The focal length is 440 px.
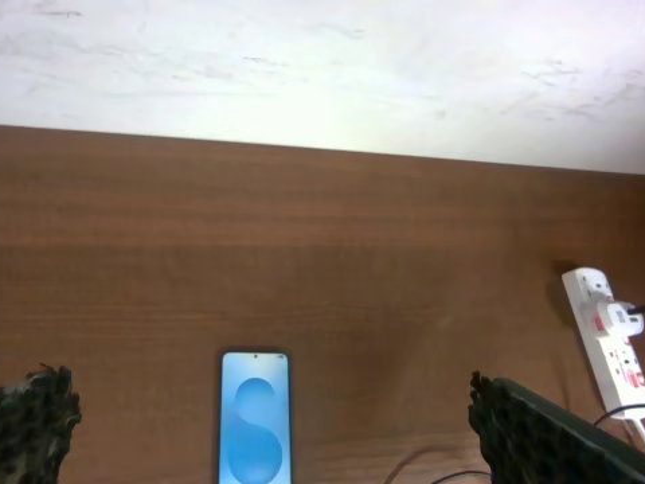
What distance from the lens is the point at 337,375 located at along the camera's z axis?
0.506 m

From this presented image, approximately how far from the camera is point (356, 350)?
0.528 m

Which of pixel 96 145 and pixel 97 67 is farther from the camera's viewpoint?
pixel 96 145

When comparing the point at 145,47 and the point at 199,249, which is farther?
the point at 199,249

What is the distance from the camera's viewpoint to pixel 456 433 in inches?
20.90

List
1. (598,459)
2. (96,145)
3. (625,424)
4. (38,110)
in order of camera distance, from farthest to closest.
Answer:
(625,424)
(96,145)
(38,110)
(598,459)

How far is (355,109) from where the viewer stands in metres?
0.561

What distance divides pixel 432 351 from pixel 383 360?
7.1 cm

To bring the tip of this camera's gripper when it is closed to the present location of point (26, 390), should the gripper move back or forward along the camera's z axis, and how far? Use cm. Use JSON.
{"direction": "back", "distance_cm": 1.9}

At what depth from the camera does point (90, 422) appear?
0.397 meters

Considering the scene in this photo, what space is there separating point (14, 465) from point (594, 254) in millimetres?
834

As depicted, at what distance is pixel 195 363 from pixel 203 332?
34mm

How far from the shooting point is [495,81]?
1.809 ft

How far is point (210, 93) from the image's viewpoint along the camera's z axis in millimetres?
490

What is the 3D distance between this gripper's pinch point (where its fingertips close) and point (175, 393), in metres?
0.389

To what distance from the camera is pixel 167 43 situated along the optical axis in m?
0.416

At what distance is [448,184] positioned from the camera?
691mm

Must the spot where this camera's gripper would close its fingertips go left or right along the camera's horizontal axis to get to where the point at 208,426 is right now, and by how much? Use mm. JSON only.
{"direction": "left", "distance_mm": 106}

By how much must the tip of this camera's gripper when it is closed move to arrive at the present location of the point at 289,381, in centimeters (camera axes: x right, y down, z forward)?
(-2.7, 12.0, 38.7)

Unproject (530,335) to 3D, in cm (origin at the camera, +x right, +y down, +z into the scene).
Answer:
(28.6, 13.0, 63.1)

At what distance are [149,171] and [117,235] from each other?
0.309 ft

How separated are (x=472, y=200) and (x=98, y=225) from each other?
53.4 centimetres

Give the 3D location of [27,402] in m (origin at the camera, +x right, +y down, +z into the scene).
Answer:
(-0.054, 0.029, 0.074)

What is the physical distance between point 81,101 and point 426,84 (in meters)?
0.402

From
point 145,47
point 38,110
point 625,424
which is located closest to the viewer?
point 145,47

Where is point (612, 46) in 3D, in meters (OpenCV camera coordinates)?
(0.328, -0.223, 0.526)

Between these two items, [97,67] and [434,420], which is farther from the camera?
[434,420]
